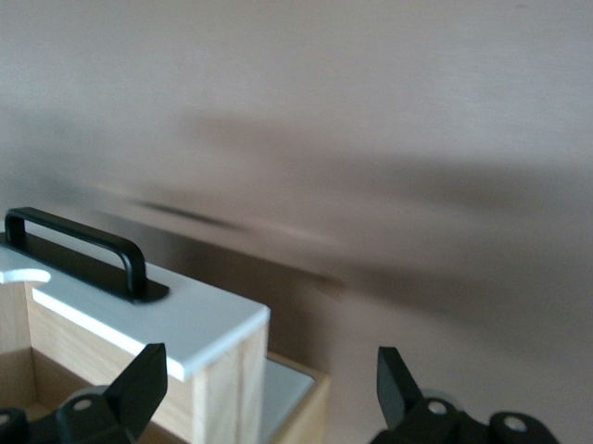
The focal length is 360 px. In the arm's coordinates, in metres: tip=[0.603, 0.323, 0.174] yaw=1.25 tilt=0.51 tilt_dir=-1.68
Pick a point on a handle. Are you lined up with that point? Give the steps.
Handle: pixel (17, 240)
Going straight down, the gripper lands at: (381, 252)
Offset right in the picture ≈ -0.269 m
Offset up in the picture ≈ 0.017 m
Picture right, in the arm's axes = (cos(yaw), sin(yaw)) = (cos(1.25), sin(1.25)) = (0.315, 0.949)
Picture up, in the arm's axes = (-sin(yaw), cos(yaw)) = (-0.949, 0.315)
Move = offset right × picture right + offset up × picture up = -0.269 × (0.315, 0.949) + 0.017 × (-0.949, 0.315) = (-0.101, -0.250) m
Goal = tip + move = (0.603, 0.323) + (-0.101, -0.250) = (0.502, 0.073) m
Length of the move = √((-0.101)² + (-0.250)²) = 0.270 m
Lined up (within 0.02 m)? 0.270 ≥ 0.02, so no
